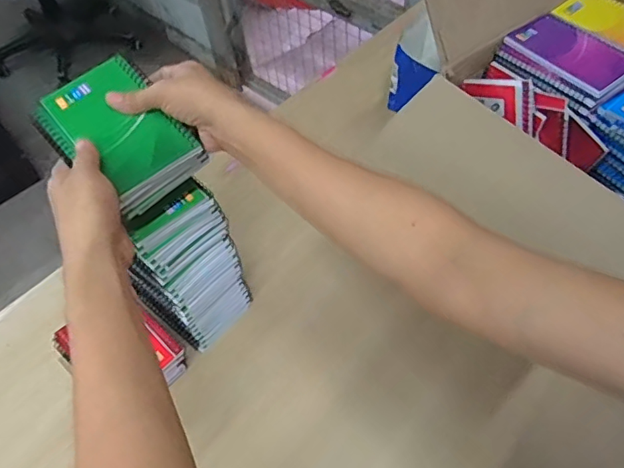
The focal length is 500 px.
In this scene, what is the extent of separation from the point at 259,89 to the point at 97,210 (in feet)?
7.559

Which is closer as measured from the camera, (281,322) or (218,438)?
(218,438)

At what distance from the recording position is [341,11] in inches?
66.89

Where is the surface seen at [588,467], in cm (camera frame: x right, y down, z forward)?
(31.2, 26.4, 54.5)

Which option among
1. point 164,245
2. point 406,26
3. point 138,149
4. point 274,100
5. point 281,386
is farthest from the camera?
point 274,100

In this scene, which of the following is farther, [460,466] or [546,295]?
[460,466]

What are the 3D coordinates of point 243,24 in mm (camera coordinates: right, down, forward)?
(-310, -966, 2332)

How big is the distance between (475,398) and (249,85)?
7.388ft

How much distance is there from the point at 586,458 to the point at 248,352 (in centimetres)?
43.0

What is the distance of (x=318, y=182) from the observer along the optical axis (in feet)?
1.276

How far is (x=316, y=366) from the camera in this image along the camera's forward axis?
0.664m

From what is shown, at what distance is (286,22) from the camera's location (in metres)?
2.071

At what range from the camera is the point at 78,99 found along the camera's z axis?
1.548 feet

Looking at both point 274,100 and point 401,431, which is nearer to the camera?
point 401,431

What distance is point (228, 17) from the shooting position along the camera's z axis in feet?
7.637

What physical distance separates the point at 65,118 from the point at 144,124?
73 mm

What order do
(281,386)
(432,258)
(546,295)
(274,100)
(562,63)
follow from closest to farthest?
(546,295), (432,258), (562,63), (281,386), (274,100)

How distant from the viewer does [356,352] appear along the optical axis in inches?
25.84

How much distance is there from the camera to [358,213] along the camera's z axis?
37.6cm

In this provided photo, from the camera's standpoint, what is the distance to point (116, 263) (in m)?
0.374

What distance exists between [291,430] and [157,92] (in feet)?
1.412

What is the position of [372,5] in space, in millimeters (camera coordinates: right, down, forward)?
(196, -738, 1595)

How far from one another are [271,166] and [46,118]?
0.217 m
